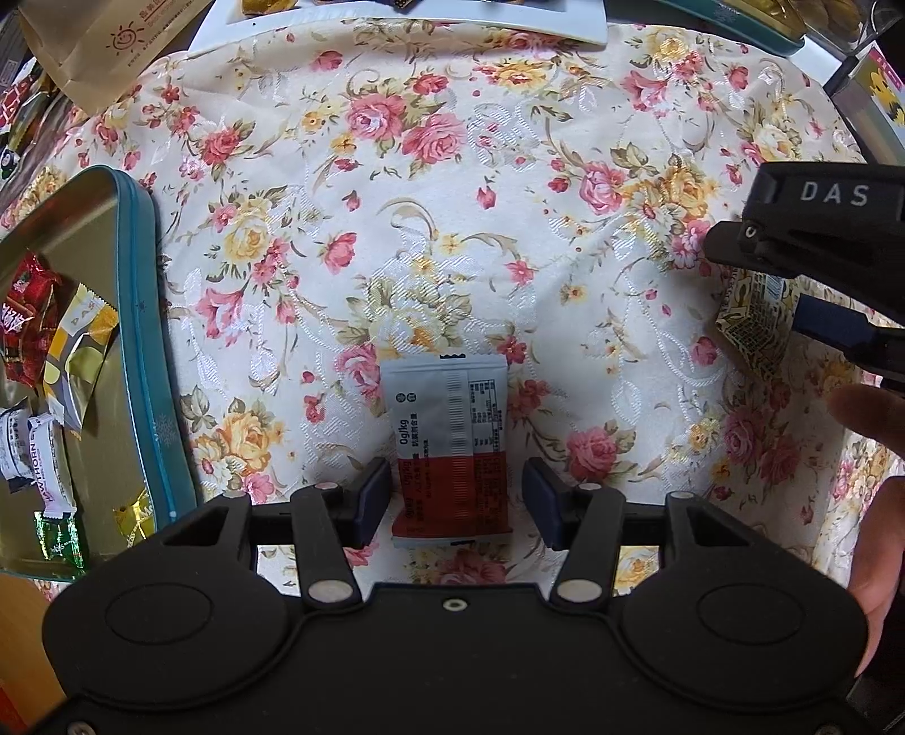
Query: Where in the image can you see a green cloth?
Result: I can't answer that: there isn't a green cloth in the photo.
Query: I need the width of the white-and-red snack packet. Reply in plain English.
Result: I'd put it at 40 mm.
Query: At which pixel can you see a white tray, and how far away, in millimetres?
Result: column 397, row 12, 151 mm
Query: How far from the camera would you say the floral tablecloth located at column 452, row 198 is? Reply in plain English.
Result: 169 mm.
